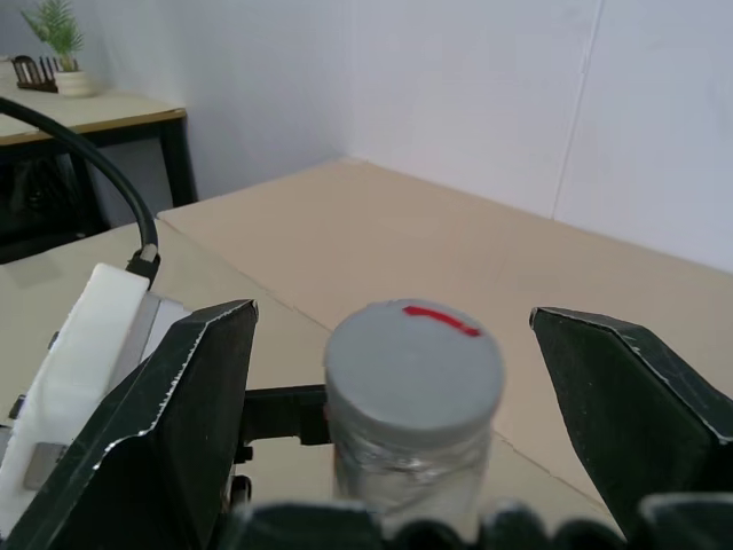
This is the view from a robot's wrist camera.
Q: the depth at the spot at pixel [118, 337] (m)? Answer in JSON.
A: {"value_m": 0.109}
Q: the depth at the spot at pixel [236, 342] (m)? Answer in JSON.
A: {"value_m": 0.088}
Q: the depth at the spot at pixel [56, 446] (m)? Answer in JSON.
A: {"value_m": 0.097}
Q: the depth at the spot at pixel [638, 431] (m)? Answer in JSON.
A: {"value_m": 0.068}
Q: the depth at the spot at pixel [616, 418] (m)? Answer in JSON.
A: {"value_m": 0.073}
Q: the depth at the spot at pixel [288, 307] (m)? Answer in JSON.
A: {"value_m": 0.456}
